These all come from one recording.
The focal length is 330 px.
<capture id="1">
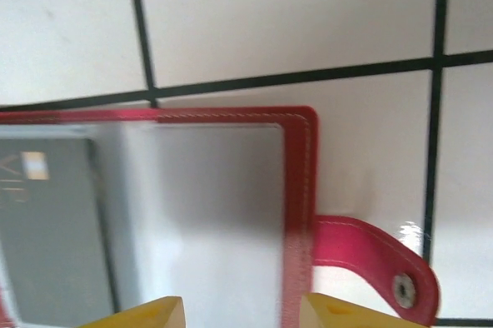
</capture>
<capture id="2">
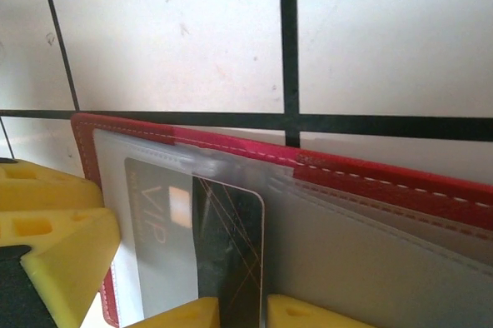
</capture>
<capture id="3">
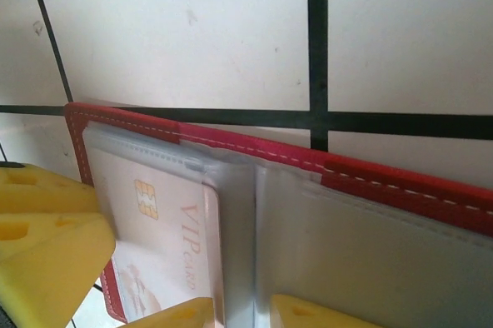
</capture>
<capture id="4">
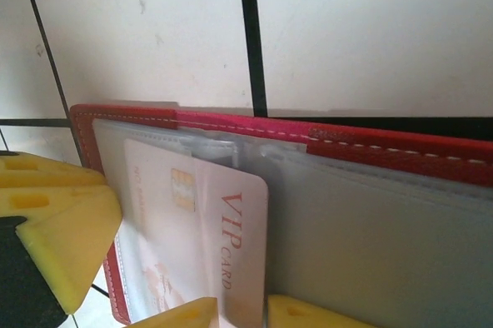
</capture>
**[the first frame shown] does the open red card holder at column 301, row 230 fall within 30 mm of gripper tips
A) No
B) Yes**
A

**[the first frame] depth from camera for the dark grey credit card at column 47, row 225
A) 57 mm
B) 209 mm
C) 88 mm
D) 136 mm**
D

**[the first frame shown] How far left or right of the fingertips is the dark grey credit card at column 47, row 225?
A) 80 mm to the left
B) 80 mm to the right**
A

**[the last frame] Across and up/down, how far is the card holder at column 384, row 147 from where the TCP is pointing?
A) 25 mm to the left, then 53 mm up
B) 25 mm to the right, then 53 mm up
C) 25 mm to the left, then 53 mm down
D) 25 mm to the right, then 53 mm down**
B

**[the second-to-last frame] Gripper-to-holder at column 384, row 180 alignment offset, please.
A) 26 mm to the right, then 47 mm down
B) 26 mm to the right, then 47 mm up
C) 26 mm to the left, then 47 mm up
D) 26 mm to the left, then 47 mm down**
B

